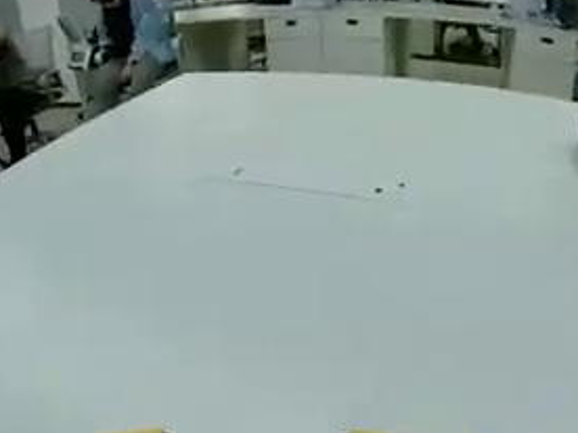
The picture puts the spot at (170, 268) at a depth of 44 cm.
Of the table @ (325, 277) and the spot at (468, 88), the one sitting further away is the spot at (468, 88).
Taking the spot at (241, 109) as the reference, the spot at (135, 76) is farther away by 156 cm.
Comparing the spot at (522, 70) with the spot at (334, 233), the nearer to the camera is the spot at (334, 233).
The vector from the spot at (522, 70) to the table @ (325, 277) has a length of 239 cm.
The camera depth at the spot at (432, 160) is 62 cm.
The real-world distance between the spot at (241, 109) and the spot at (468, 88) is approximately 52 cm.
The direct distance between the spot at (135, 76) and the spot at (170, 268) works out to 233 cm.
